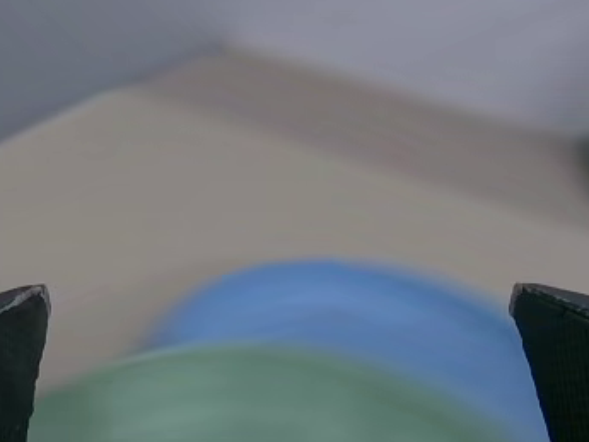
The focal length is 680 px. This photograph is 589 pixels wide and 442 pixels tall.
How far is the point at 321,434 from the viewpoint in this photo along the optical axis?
18.0 cm

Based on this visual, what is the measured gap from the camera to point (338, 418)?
0.182 metres

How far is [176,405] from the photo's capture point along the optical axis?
17.7cm

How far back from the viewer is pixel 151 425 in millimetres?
173

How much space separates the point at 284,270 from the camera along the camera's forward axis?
28.8 cm

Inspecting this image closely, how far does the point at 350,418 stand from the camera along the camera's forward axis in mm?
182

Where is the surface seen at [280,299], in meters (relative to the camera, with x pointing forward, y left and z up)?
(0.281, 0.006, -0.033)

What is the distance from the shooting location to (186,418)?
17.7 cm

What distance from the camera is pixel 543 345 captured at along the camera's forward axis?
0.096 meters

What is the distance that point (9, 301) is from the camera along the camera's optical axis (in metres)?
0.087
